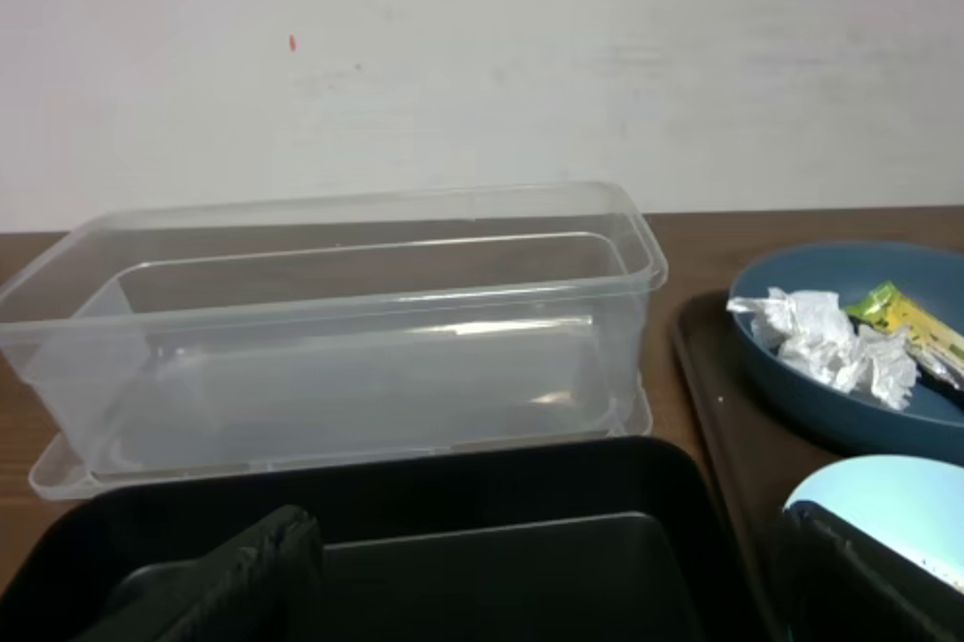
Prompt: With x increasing rightward, is the step dx from the yellow-green snack wrapper to the image centre positive?
Response: no

Prompt: If the left and right halves of the photo were swapped, would the yellow-green snack wrapper end up in the right half?
Response: no

